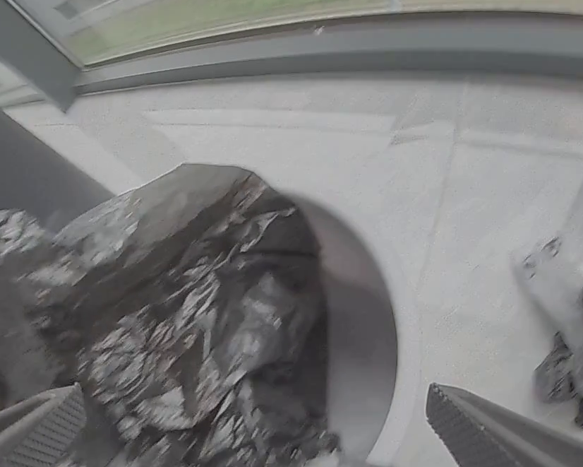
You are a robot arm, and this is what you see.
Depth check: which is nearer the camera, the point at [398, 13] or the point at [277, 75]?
the point at [398, 13]
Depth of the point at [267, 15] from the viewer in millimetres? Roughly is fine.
roughly 646 millimetres
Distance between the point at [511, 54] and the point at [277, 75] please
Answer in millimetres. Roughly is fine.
roughly 414 millimetres
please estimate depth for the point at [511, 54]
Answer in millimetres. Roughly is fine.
roughly 441 millimetres
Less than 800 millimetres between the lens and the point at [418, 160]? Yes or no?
yes
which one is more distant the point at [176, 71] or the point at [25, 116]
the point at [25, 116]
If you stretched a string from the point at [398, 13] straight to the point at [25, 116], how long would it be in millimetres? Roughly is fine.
roughly 1542 millimetres
